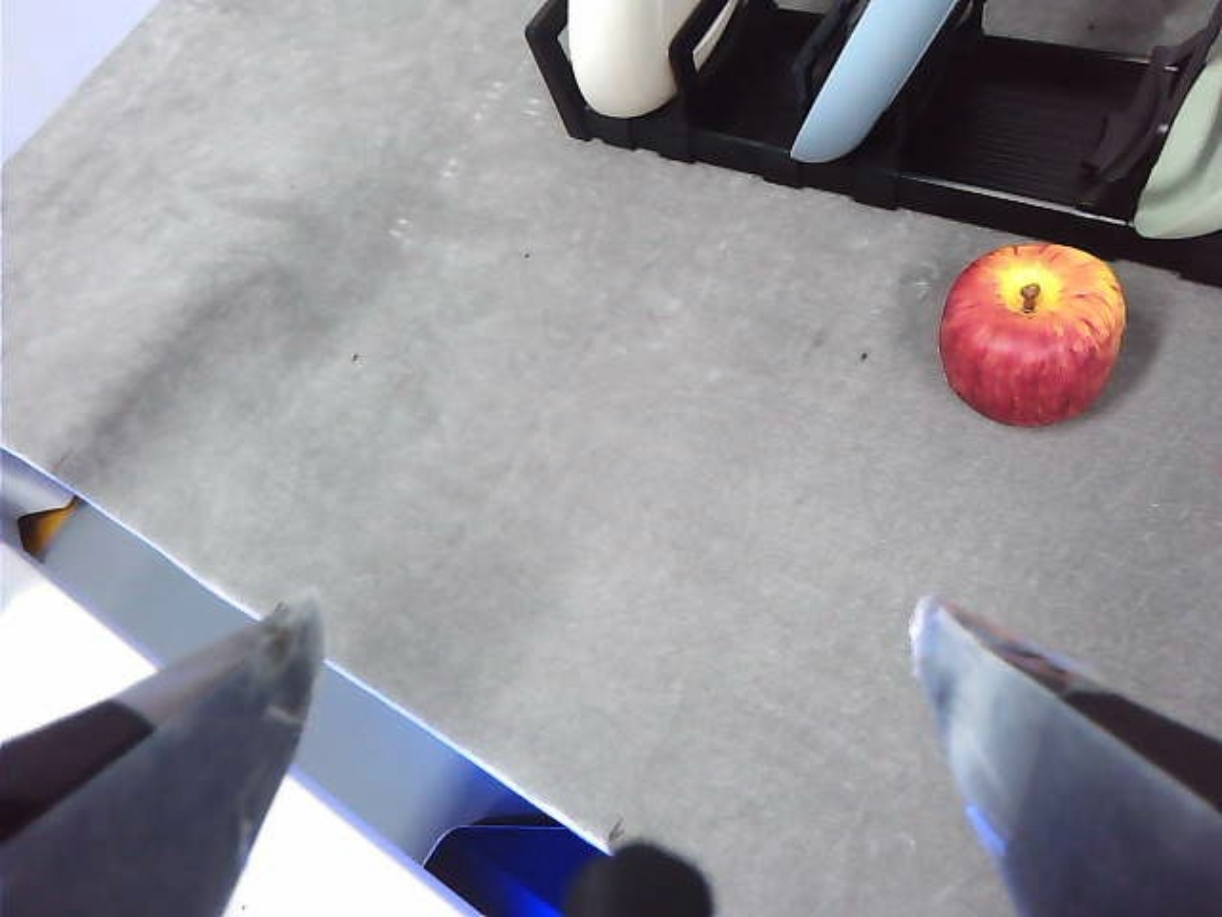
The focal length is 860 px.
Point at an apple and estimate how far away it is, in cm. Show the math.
Position in the image: (1033, 316)
Endpoints: (1032, 245), (1032, 425)
Size in the image = 425 - 245 = 180 px
Actual size ≈ 7.4 cm
Distance from the camera = focal length * actual size / size in the image = 860 * 7.4 / 180 = 35.4 cm
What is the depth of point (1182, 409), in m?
0.368
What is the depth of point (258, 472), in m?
0.504
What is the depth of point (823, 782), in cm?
34.3
